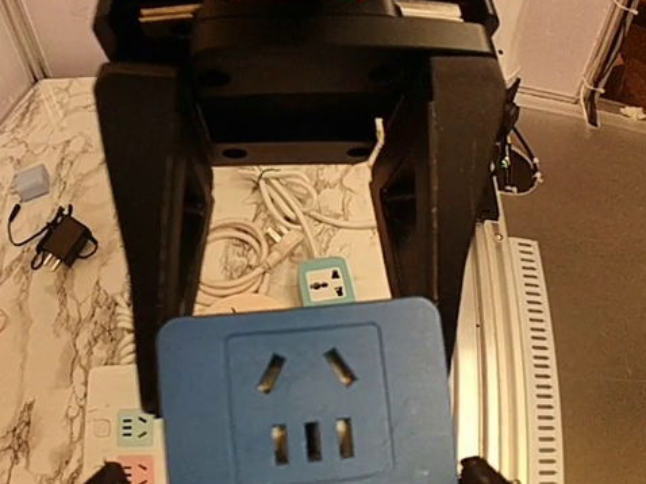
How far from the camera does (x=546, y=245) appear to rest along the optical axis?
1.659 feet

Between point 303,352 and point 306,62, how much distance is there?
0.063 meters

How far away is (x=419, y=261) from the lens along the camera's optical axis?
10.7 cm

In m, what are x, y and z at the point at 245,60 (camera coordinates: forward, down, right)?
(0.094, -0.040, -0.017)

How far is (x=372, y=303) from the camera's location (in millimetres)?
92

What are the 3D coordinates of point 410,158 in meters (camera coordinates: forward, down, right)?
(0.111, -0.021, 0.022)

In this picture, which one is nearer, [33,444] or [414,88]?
[414,88]

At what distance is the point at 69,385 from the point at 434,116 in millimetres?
435

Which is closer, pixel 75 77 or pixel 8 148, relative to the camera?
pixel 8 148

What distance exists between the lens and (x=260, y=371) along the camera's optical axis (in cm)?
8.5

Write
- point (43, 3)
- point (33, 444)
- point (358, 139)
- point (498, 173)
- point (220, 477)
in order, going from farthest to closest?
point (43, 3), point (498, 173), point (33, 444), point (358, 139), point (220, 477)

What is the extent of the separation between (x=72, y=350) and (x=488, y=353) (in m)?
0.420

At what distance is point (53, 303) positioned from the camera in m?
0.442

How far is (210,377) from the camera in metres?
0.084

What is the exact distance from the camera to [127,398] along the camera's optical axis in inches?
14.08

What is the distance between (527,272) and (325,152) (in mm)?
416

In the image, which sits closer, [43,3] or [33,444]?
[33,444]

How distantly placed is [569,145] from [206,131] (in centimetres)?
65.4

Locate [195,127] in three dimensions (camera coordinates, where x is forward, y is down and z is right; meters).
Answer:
(0.109, -0.029, -0.032)

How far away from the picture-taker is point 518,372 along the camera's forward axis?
0.410 m

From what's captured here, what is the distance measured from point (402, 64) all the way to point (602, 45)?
0.712 meters

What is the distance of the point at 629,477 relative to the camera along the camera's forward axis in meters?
0.341

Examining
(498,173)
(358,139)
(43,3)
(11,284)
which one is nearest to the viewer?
(358,139)
